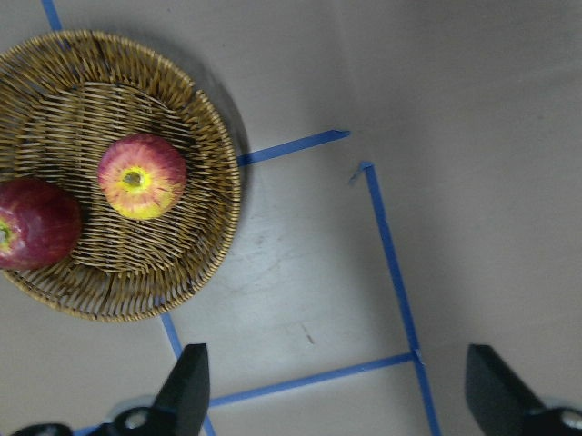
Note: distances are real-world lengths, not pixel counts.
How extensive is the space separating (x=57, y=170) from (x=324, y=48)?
10.24 inches

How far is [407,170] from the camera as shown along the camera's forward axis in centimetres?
37.9

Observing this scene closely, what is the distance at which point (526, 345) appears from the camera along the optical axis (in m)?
0.411

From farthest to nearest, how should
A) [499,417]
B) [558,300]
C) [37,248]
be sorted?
[558,300] > [37,248] > [499,417]

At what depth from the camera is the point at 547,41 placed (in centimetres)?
35.4

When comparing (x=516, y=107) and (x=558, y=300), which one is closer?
(x=516, y=107)

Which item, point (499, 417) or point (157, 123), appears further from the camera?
point (157, 123)

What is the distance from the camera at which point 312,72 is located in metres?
0.365

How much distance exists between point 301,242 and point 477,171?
172mm

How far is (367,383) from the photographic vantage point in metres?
0.424

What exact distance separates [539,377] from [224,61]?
42.8cm

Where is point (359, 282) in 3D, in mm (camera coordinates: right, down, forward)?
(62, 62, 403)

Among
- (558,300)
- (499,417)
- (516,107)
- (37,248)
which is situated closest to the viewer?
(499,417)

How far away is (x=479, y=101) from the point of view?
0.365 meters

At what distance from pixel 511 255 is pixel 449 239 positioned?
0.061 metres

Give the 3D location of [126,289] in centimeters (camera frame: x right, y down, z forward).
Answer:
(-15.8, 6.8, 39.4)

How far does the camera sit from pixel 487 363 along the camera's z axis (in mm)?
130

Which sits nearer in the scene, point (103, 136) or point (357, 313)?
point (103, 136)

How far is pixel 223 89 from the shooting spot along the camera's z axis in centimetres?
37.1

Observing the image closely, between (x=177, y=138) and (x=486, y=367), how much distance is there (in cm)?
31.0

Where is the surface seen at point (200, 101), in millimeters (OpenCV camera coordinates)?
(-77, -95, 344)

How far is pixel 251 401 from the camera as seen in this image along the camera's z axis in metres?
0.432

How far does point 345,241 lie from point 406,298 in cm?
8.3
